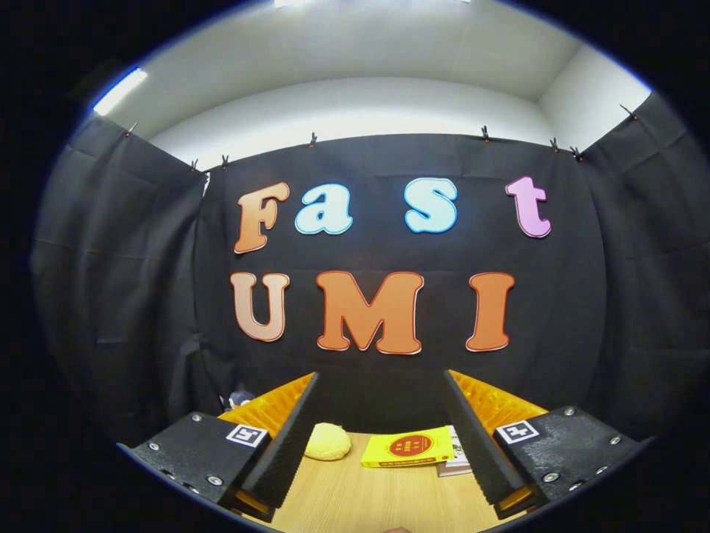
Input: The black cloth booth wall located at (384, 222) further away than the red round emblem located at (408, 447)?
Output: yes
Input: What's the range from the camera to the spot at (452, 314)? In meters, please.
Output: 0.749 m
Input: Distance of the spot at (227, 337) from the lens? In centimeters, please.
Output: 98.8 cm
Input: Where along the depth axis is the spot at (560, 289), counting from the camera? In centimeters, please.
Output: 66.3 cm
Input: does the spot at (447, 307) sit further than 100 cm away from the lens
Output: no
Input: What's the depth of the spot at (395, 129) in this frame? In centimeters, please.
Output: 104.6 cm
